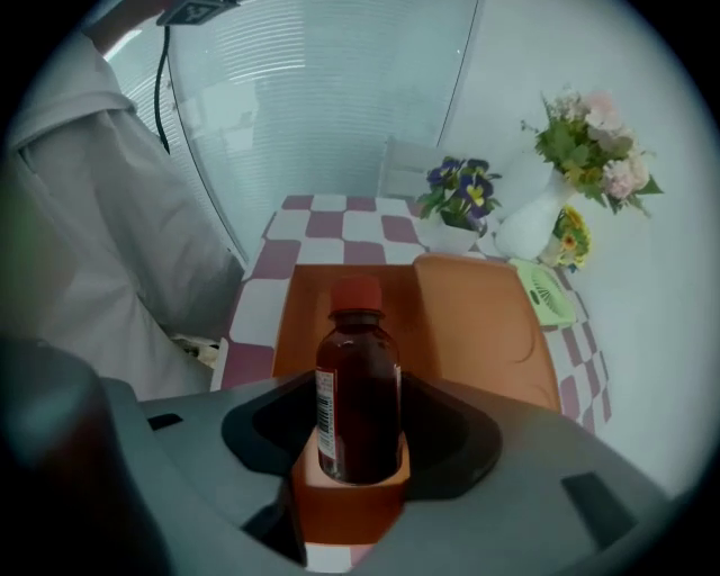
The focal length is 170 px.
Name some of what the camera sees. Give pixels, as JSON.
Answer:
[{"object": "box", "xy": [300, 311]}]

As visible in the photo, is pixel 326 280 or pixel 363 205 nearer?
pixel 326 280

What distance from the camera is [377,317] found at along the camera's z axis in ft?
0.300

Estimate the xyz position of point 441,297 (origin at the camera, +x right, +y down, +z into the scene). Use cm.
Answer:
(7.8, 1.0, 15.7)

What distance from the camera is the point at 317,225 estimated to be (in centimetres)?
28.3

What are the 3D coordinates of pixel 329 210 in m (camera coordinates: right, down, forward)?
(-0.063, -0.149, 0.311)

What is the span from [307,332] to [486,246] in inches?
15.95

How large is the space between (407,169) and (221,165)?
859mm

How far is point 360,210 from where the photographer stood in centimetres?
32.2

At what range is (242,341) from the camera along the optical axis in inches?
6.51

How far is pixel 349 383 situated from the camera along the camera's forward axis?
0.238 feet

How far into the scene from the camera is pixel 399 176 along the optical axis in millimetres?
621

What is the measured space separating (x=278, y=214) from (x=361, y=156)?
55.2cm

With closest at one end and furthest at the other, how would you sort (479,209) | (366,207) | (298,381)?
(298,381), (479,209), (366,207)

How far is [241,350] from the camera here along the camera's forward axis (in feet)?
0.525

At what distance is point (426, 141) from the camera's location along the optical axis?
0.552 m

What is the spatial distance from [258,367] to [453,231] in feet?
1.014

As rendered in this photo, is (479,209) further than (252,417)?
Yes
